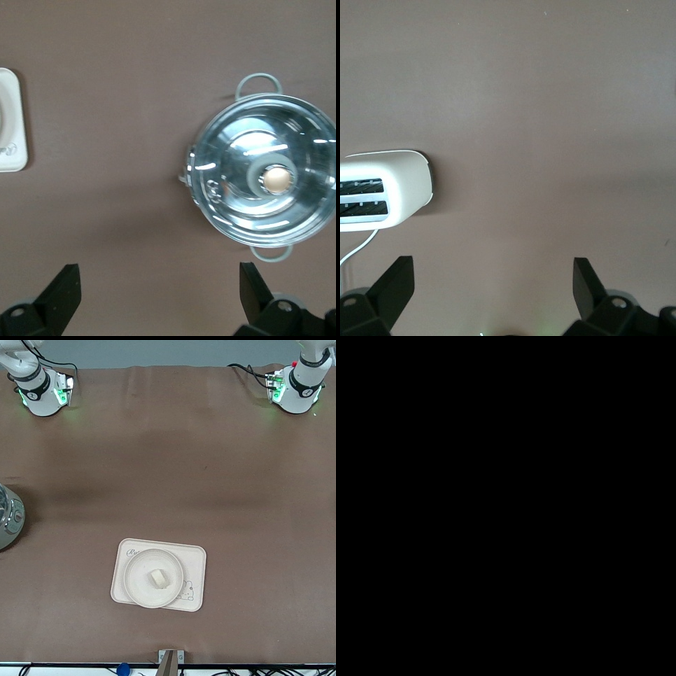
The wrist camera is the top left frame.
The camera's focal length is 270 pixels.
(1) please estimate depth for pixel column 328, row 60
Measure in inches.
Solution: It's roughly 19.8 in from the lens.
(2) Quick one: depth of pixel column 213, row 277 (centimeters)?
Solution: 58.8 cm.
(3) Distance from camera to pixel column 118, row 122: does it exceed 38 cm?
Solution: Yes.
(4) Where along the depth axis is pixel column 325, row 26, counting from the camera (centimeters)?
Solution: It's about 49.7 cm away.
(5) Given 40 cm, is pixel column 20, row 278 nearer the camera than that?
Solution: No.
